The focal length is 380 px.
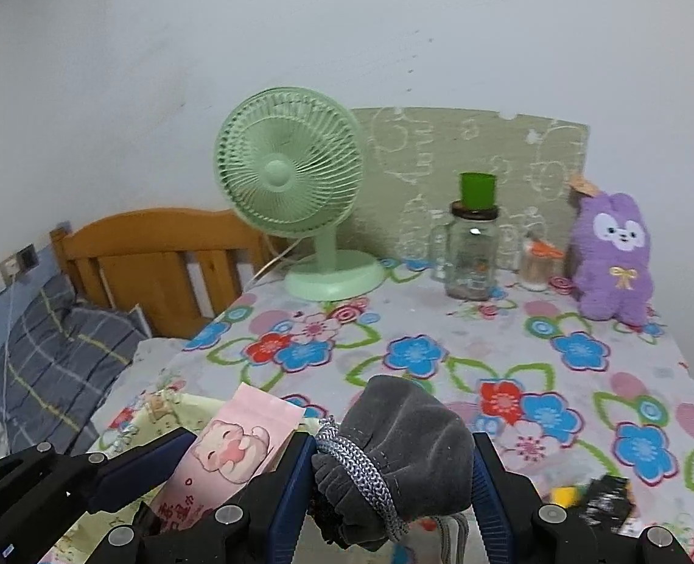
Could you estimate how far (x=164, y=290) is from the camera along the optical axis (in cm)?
94.3

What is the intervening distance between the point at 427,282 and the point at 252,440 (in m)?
0.514

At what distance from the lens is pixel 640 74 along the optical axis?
0.412m

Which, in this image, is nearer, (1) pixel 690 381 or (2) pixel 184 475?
(2) pixel 184 475

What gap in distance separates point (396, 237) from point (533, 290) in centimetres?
27.2

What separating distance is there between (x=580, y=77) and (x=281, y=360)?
63.6cm

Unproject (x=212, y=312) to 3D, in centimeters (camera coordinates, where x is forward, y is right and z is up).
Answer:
(94.0, -35.4, -7.0)

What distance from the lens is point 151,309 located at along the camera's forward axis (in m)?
0.994

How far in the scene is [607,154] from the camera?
499 mm

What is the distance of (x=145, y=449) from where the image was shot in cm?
12.3

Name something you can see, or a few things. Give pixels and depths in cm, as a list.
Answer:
- flowered tablecloth [545, 369]: 38.9 cm
- green desk fan [296, 186]: 47.6 cm
- grey drawstring pouch [411, 448]: 10.3 cm
- purple plush toy [615, 265]: 45.2 cm
- green lid [478, 192]: 49.3 cm

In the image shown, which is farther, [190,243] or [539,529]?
[190,243]

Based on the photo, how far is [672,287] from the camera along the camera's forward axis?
526 millimetres

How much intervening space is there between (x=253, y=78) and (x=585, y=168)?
631 millimetres

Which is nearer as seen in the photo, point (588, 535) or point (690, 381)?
point (588, 535)

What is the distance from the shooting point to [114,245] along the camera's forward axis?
0.940 m

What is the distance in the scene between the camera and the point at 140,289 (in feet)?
3.213

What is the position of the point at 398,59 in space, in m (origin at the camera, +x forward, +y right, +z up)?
(0.563, 0.075, 0.389)
